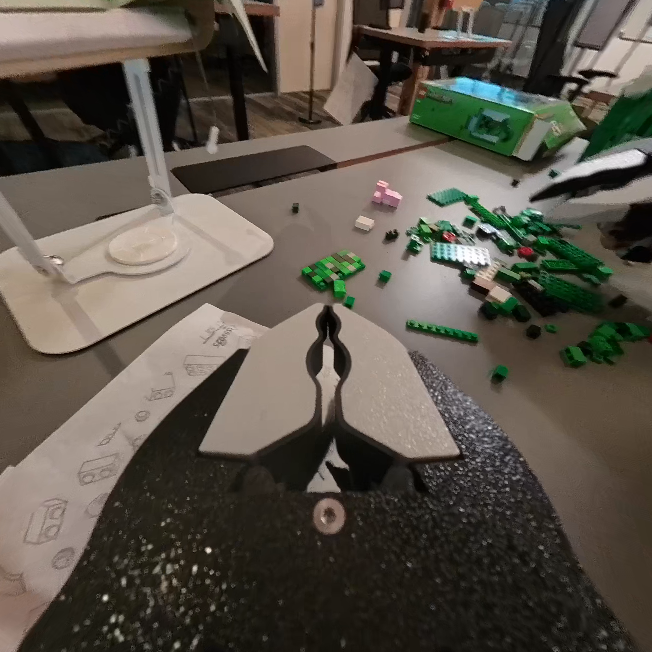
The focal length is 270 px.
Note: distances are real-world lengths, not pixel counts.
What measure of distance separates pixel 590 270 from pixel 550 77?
214.1cm

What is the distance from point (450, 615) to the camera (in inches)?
1.54

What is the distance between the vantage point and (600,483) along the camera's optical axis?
17.9 centimetres

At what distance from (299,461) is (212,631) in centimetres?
3.8

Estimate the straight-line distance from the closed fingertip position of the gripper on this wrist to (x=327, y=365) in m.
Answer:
0.082

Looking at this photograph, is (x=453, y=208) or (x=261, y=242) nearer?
(x=261, y=242)

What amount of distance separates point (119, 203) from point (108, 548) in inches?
16.37

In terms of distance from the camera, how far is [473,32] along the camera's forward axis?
3.579 metres

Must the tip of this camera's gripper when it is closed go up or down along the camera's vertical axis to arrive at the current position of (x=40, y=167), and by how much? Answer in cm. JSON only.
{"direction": "up", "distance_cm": 76.3}

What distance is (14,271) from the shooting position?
0.815ft

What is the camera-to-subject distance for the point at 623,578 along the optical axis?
0.490 ft

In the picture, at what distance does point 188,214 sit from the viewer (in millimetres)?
334

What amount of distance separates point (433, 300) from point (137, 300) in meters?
0.278

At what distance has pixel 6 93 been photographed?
1.144 m

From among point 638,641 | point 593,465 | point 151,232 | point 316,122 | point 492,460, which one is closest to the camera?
point 492,460

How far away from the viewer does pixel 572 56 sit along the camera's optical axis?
3114 millimetres

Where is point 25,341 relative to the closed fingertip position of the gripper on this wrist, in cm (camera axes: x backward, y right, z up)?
(-6.6, -23.2, -2.1)

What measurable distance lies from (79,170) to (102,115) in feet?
4.901

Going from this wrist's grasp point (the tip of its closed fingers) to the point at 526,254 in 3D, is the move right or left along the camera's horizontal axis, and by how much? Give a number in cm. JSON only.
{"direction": "right", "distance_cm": 24.7}

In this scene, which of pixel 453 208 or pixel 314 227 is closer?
pixel 314 227

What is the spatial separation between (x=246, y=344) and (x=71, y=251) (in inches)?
8.38

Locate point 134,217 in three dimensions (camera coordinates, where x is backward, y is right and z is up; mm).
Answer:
(-317, -222, 126)

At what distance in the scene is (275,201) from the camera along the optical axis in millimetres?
378

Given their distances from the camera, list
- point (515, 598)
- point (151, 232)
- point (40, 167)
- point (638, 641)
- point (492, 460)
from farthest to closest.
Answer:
1. point (40, 167)
2. point (151, 232)
3. point (638, 641)
4. point (492, 460)
5. point (515, 598)

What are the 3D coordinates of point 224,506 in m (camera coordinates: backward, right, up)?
(-0.051, -0.019, -0.033)

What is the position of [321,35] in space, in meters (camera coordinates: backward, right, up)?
(-3.403, -0.061, 3.610)

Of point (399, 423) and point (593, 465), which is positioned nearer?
point (399, 423)
